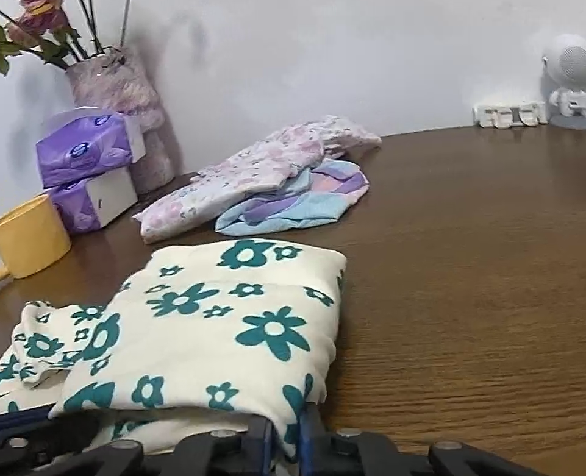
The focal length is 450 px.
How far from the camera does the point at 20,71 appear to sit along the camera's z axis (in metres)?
0.78

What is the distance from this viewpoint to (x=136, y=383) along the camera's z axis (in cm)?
15.9

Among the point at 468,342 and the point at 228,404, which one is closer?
the point at 228,404

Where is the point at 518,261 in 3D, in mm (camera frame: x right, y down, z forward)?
(146, 11, 271)

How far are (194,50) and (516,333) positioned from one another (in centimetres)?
66.3

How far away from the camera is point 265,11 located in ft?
2.11

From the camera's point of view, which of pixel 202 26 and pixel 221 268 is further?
pixel 202 26

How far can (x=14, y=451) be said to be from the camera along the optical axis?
137 millimetres

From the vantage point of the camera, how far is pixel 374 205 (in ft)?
1.36

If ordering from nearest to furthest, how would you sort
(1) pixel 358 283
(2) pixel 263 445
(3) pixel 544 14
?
1. (2) pixel 263 445
2. (1) pixel 358 283
3. (3) pixel 544 14

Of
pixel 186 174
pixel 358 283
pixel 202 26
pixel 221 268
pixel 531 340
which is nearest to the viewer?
pixel 531 340

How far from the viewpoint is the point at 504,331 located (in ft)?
0.70

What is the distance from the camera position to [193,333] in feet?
0.59

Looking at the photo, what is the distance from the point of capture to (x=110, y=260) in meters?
0.46

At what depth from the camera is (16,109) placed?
822mm

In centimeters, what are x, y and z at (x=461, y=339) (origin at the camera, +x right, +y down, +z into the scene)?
(8.6, 5.0, 21.8)

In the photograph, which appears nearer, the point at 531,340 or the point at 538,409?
the point at 538,409

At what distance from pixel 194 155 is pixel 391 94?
0.35 metres

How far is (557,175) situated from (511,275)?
0.654 ft

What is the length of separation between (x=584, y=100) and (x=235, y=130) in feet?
1.78

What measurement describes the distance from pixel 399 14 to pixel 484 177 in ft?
1.06

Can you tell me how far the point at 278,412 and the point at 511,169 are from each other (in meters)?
0.39

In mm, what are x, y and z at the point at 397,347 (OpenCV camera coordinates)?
(54, 55, 226)
